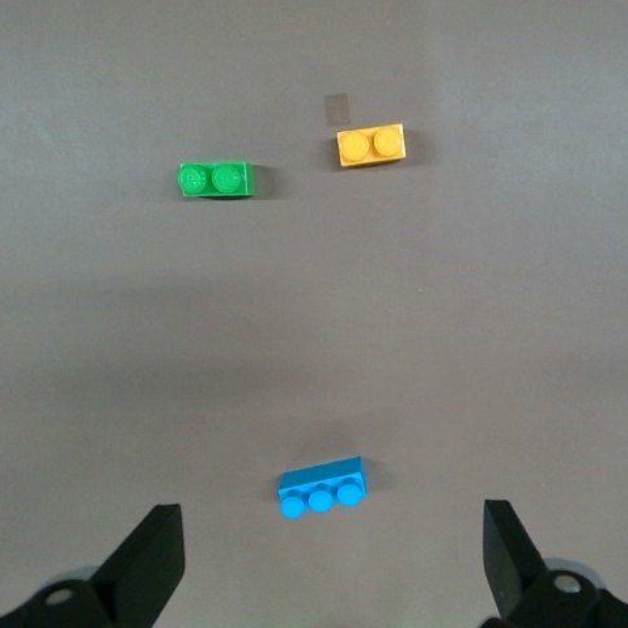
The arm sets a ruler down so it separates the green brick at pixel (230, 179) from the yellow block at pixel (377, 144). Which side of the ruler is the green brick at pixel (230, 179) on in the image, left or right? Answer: left
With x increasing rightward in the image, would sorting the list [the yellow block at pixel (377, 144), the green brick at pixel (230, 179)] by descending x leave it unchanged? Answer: yes
